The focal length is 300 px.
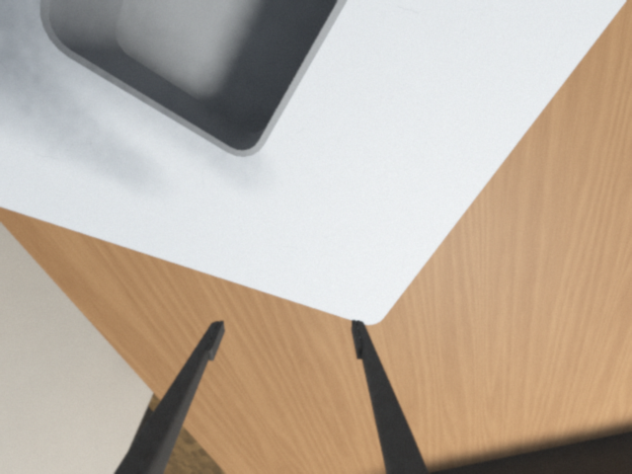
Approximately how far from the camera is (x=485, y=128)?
0.665ft

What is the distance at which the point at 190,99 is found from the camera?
17.1cm

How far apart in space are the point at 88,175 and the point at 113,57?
3.45 inches

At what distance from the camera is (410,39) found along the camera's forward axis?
0.175 m

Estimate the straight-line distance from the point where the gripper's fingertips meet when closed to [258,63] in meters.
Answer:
0.148

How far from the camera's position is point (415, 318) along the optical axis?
0.285 m

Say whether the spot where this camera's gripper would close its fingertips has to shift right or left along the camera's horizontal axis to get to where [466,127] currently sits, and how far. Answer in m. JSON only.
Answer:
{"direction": "right", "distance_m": 0.115}

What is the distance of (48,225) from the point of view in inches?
8.50

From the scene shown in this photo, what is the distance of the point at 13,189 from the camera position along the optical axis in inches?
7.93

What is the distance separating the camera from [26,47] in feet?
0.541

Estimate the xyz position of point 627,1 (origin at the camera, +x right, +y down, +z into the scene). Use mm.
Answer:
(181, -137, 173)

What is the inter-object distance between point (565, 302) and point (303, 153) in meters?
0.290

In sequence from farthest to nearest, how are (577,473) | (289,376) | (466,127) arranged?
(577,473) → (289,376) → (466,127)

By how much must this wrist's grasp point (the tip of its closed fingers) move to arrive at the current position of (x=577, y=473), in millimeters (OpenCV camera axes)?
(362, 272, 250)

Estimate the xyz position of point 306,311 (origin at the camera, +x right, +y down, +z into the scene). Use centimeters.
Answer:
(-0.9, 6.8, 27.2)

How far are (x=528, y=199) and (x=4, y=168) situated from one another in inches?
14.59

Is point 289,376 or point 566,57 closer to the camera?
point 566,57

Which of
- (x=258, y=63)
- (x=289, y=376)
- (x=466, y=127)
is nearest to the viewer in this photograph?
(x=258, y=63)

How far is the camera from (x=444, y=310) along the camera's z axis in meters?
0.283

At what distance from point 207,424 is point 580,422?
0.482 meters

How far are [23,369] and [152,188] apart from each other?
1.646 feet

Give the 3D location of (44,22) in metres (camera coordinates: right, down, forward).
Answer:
(-0.108, -0.085, 0.118)

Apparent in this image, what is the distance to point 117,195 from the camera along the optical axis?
208mm

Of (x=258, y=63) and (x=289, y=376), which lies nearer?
(x=258, y=63)

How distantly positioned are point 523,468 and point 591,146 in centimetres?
44.7

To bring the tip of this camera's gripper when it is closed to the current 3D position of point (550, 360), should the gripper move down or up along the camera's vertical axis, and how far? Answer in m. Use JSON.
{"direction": "down", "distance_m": 0.094}
